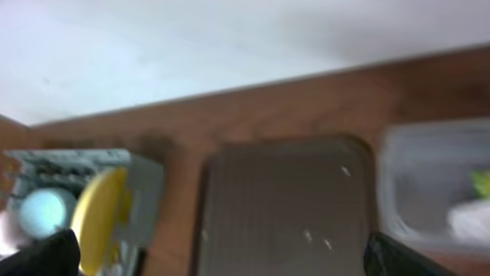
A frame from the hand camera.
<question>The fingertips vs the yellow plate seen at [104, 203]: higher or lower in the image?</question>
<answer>lower</answer>
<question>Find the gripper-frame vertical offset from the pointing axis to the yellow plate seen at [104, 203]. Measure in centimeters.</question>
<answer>20.2 cm down</answer>
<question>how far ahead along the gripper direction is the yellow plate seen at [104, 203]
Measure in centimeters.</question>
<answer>~31.8 cm</answer>
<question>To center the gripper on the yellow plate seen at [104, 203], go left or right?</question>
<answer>left</answer>
